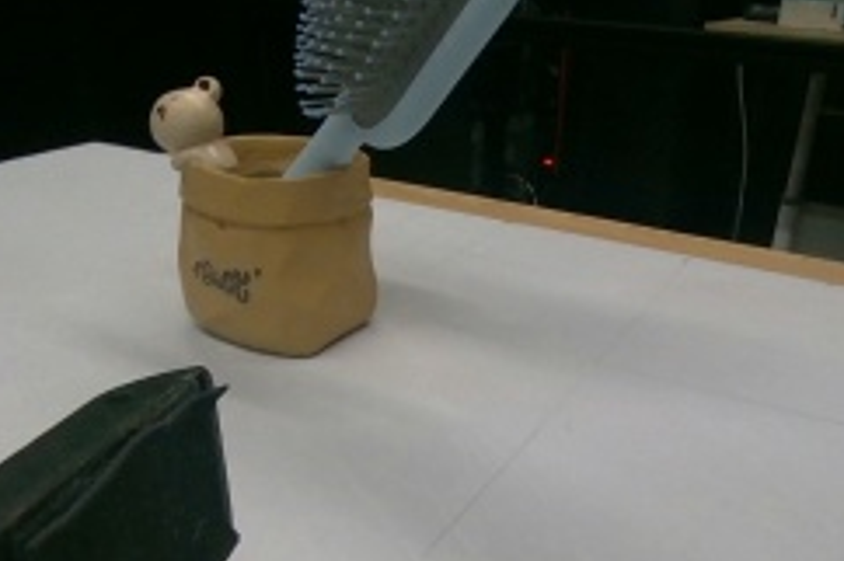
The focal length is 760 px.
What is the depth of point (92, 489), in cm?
6.5
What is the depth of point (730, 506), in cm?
24.6
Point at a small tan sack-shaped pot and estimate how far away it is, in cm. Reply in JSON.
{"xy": [273, 231], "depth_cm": 29.3}
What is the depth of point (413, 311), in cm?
36.7
